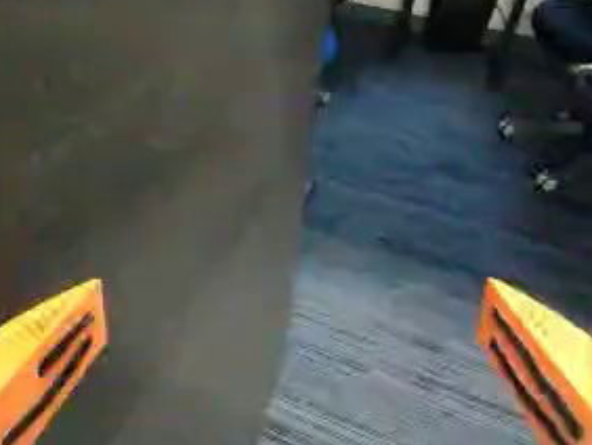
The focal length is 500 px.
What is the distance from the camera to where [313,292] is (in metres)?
1.361

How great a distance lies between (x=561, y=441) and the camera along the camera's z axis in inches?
5.38

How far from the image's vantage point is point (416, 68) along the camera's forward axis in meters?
2.494

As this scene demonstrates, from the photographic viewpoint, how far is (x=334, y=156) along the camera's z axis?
184.9 centimetres

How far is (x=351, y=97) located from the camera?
7.201 ft

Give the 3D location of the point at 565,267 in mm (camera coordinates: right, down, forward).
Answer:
(793, 128, 1523)

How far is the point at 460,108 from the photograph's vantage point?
220.7 cm

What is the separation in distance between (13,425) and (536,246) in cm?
164.8

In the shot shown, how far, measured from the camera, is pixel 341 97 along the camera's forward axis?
218.6 centimetres

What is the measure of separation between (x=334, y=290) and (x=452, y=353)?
326 millimetres

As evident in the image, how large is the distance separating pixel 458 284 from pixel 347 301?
33.0cm

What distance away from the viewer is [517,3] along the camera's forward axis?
8.408 ft

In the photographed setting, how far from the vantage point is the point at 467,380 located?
47.65 inches

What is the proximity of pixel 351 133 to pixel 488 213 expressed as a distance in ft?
1.987

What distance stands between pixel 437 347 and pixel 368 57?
171.9 centimetres

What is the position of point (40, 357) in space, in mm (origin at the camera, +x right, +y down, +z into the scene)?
(-77, 40, 151)

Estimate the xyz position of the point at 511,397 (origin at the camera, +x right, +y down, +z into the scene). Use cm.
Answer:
(48.4, 39.2, 118.9)
